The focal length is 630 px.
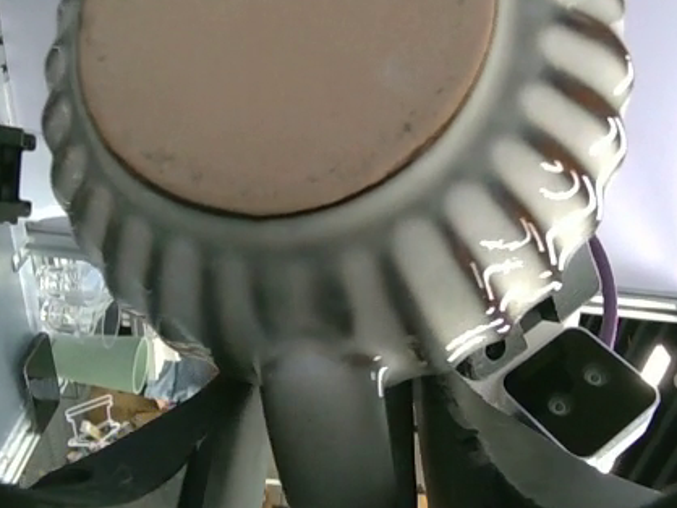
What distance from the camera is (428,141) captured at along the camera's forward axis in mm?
80

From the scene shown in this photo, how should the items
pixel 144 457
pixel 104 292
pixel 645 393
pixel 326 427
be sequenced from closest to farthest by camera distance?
pixel 144 457
pixel 326 427
pixel 645 393
pixel 104 292

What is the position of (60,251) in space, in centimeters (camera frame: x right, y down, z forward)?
(-36.4, -0.3, 83.3)

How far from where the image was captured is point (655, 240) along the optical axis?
83.6 centimetres

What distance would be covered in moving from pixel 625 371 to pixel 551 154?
0.168m

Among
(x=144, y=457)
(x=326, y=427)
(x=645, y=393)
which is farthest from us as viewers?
(x=645, y=393)

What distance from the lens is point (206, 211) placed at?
0.086 metres

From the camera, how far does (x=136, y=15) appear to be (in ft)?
0.308

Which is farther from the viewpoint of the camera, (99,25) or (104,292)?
(104,292)

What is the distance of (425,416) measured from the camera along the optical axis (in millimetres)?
121

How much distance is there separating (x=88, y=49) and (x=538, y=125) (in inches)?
2.59

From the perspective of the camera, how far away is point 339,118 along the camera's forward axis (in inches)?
3.24

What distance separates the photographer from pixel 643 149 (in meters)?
0.765

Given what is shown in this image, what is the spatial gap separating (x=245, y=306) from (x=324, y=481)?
33mm

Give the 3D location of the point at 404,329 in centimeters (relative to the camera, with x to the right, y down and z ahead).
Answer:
(0.9, 1.0, 8.6)

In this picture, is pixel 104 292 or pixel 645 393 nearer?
pixel 645 393

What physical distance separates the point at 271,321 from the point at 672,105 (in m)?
0.783

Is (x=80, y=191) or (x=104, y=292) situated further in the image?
(x=104, y=292)

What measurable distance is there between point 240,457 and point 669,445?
300.1 cm

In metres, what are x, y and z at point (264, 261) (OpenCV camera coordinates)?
(-0.010, 0.001, 0.085)

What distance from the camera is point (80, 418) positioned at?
10.433 ft

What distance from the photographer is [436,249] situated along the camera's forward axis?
8.2 centimetres

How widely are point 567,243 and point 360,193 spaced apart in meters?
0.032
